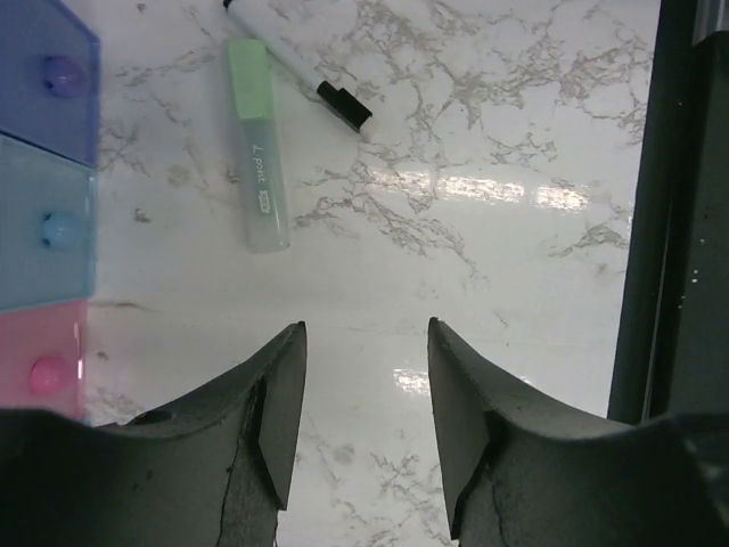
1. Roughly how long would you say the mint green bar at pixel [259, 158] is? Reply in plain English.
In the real world, the longest dimension of the mint green bar at pixel [259, 158] is about 122 millimeters.
